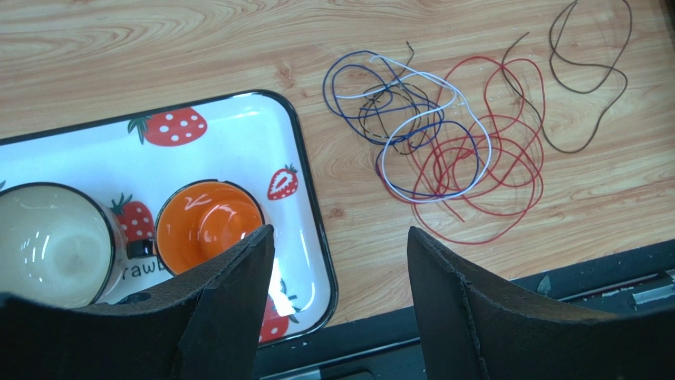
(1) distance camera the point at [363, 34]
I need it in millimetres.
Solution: The depth is 413 mm.
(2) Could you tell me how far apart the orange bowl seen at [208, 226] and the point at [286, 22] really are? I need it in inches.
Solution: Looks like 10.1 in.
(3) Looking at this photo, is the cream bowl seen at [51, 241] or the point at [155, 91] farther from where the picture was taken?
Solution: the point at [155, 91]
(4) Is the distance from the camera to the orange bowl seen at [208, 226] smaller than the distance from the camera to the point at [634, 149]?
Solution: Yes.
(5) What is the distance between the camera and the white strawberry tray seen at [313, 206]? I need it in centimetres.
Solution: About 36.6 cm.
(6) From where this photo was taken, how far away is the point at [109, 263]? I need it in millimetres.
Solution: The camera is 288 mm from the point at [109, 263].
